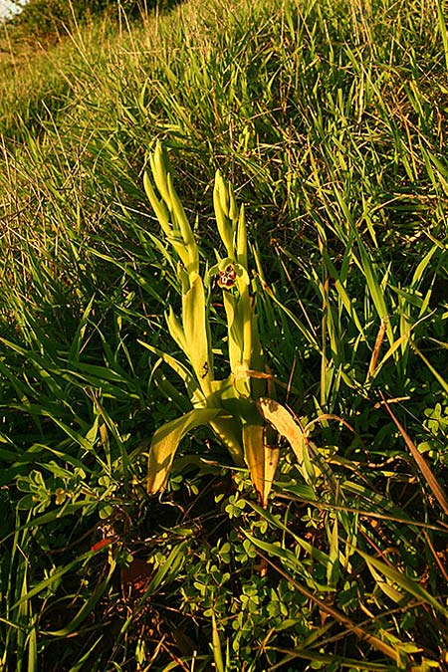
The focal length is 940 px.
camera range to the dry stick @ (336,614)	55 cm
